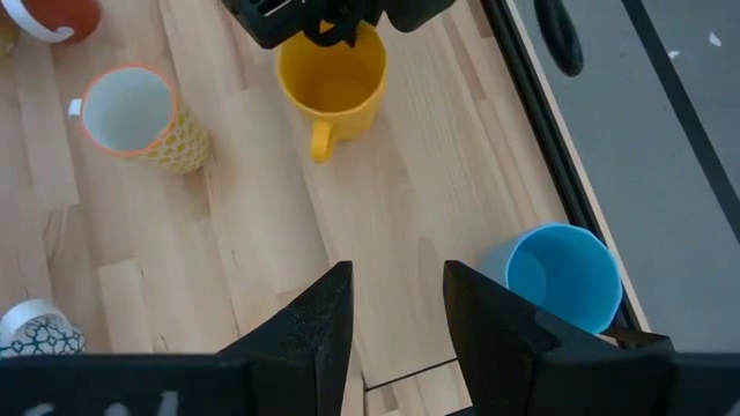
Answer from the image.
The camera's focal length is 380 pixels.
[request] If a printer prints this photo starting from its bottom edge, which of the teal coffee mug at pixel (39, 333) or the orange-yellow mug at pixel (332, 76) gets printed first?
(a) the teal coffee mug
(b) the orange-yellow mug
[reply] a
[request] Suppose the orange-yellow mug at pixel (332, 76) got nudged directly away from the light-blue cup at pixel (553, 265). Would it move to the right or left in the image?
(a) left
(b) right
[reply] a
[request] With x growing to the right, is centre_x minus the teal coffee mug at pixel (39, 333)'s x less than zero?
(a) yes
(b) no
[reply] b
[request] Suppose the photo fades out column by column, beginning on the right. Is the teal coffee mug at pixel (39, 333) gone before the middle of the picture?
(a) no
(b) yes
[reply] a
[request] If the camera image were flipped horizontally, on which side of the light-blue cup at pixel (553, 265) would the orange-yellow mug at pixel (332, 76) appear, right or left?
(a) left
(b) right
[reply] b
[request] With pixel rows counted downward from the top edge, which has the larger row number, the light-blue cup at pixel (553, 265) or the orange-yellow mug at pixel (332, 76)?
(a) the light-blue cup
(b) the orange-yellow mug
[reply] a
